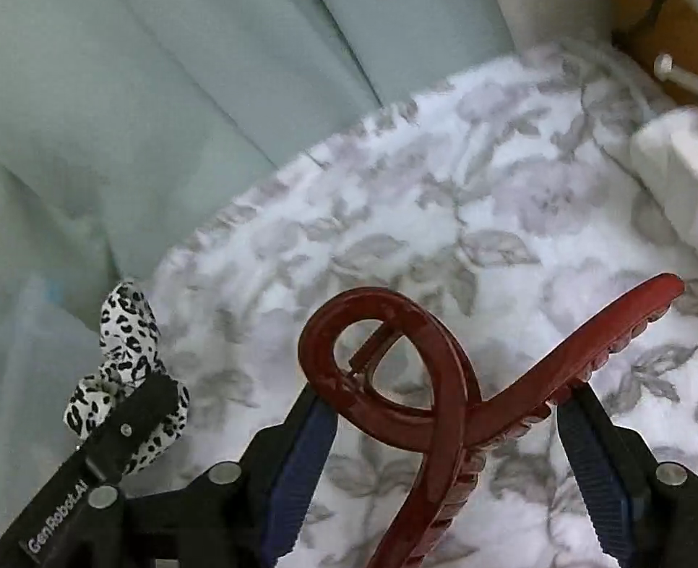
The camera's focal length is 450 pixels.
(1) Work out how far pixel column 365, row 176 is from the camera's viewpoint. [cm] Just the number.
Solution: 36.0
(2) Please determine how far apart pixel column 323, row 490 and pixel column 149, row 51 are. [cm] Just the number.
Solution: 36.7
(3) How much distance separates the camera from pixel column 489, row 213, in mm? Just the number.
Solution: 268
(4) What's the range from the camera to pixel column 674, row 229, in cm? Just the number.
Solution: 18.6
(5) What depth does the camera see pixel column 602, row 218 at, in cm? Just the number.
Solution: 21.7
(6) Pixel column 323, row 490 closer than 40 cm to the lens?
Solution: yes
